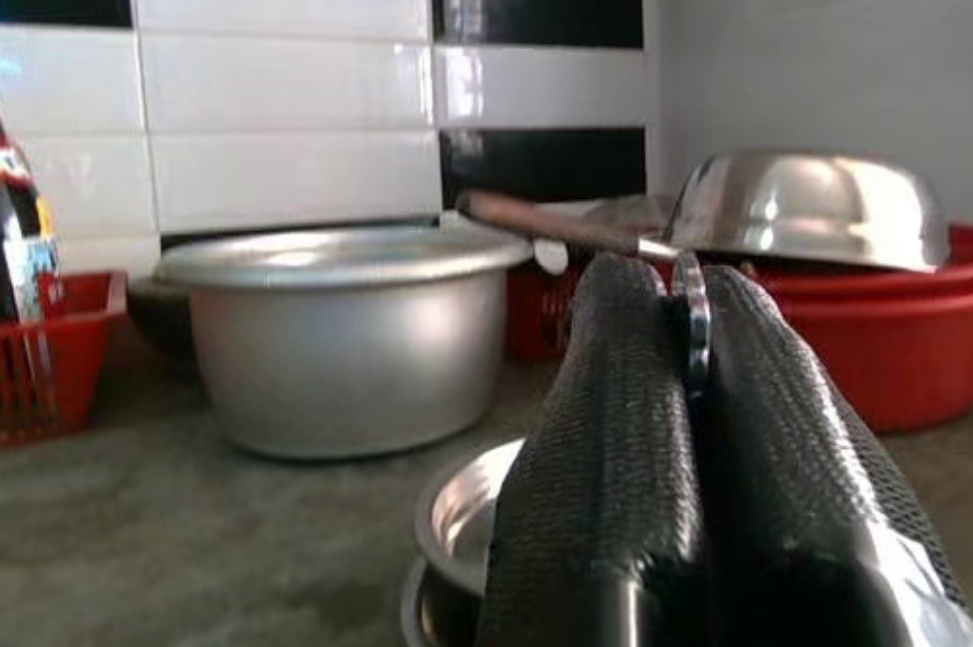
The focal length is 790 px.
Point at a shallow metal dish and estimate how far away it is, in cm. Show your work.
Pixel: (760, 204)
Endpoints: (681, 195), (945, 218)
Size in pixels = √((945 − 681)² + (218 − 195)²) = 265 px
Actual size ≈ 18.3 cm
Depth = focal length × actual size / size in pixels = 790 × 18.3 / 265 = 54.6 cm
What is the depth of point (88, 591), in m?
0.341
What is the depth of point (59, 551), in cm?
37.7
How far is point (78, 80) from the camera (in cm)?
70.5
